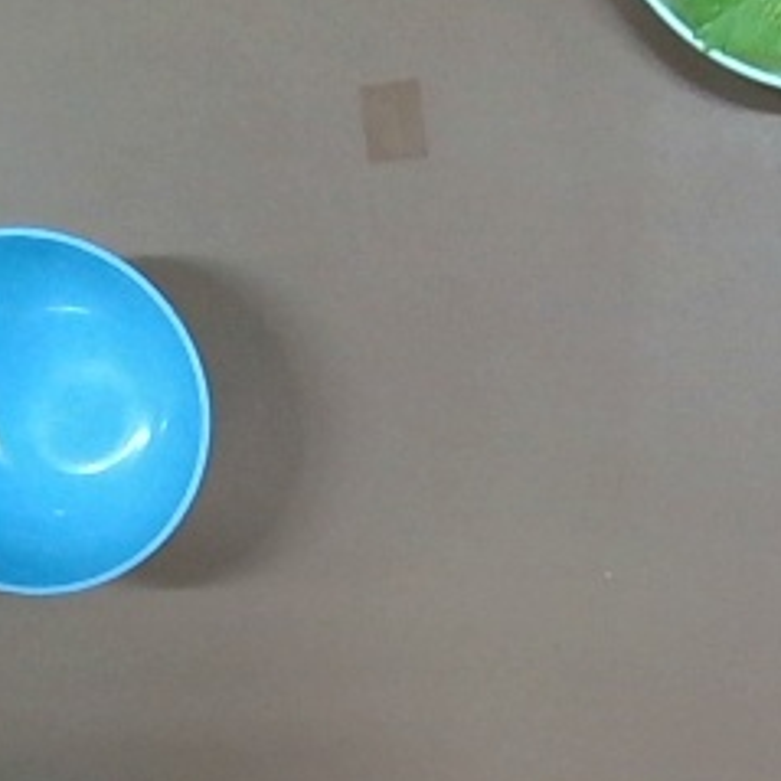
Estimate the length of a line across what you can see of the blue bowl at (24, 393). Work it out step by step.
Physical span ≈ 13.5 cm
Opposite edges: (26, 230), (26, 593)
Span in pixels = 593 - 230 = 363 px
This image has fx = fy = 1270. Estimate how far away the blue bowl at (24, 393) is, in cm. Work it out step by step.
Distance from the camera = focal length · physical span / span in pixels = 1270 · 13.5 / 363 = 47.2 cm
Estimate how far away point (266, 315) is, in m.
0.513
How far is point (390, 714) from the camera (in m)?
0.545
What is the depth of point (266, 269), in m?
0.509
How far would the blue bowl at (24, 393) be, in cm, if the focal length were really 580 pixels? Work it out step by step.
Distance from the camera = focal length · physical span / span in pixels = 580 · 13.5 / 363 = 21.6 cm
